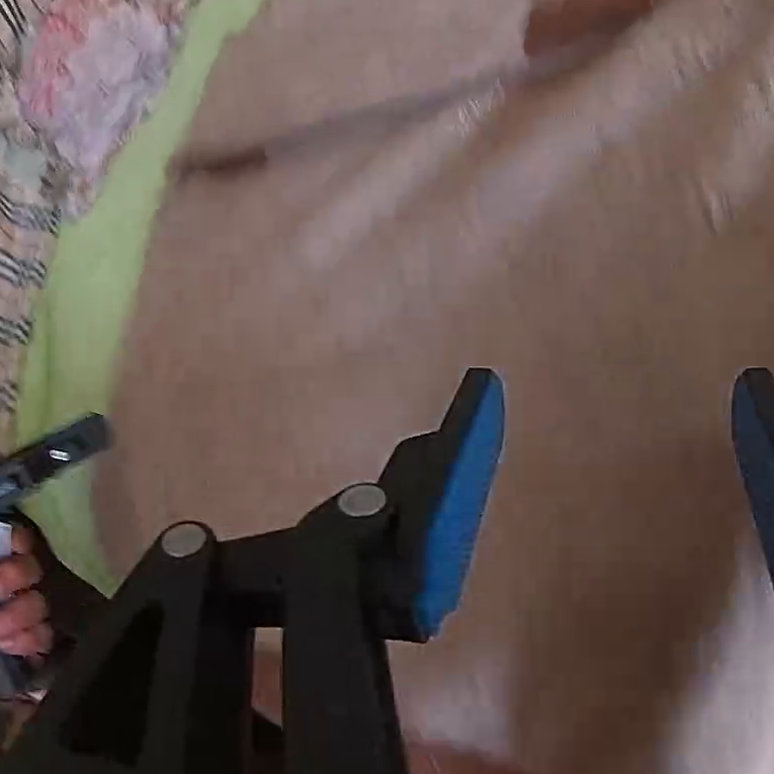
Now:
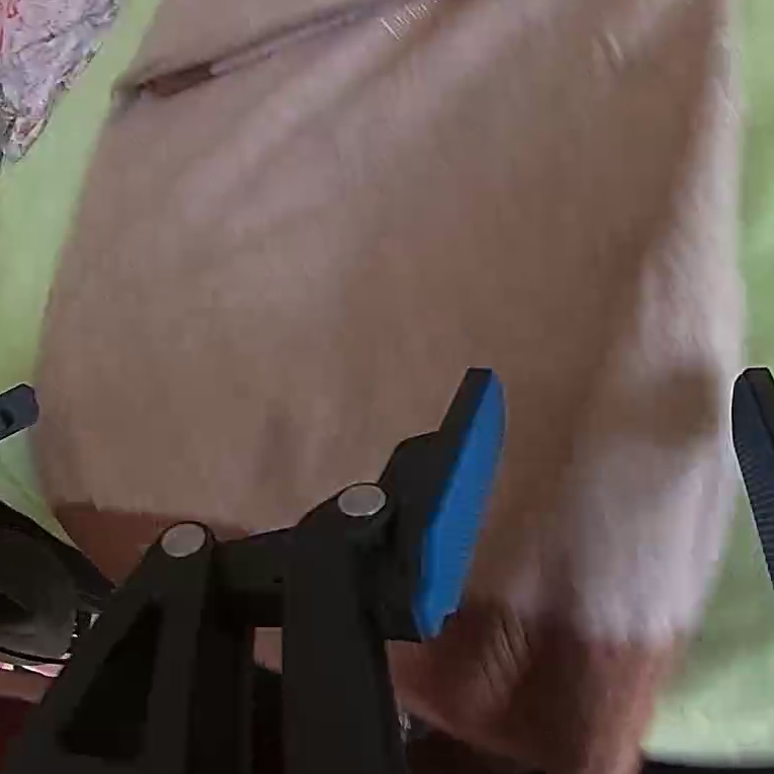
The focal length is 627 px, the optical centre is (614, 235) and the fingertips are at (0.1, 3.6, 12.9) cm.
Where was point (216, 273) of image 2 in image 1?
[280, 387]
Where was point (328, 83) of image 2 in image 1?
[390, 186]
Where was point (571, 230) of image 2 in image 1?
[666, 410]
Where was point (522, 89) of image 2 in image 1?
[605, 227]
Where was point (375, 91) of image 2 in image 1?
[442, 205]
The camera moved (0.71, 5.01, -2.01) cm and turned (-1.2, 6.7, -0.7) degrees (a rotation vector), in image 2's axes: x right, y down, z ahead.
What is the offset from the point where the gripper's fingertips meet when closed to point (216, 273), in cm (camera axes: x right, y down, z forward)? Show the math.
Same point in image 1: (280, 387)
Lens distortion: too large to triangulate
Depth ≈ 25.4 cm
Right of the camera ≈ -19.0 cm
Down from the camera ≈ 1.8 cm
Offset = (right, down, depth) - fingertips = (-19.0, 1.8, 25.4) - (0.1, 3.6, 12.9) = (-19.1, -1.8, 12.5) cm
Would closing now pinch that exact spot? no
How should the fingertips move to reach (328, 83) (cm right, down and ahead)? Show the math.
Same point in image 1: (390, 186)
Lens distortion: too large to triangulate
Depth ≈ 29.9 cm
Right of the camera ≈ -15.1 cm
Down from the camera ≈ -8.0 cm
Offset = (right, down, depth) - fingertips = (-15.1, -8.0, 29.9) - (0.1, 3.6, 12.9) = (-15.2, -11.6, 17.0) cm
Would closing now pinch that exact spot? no
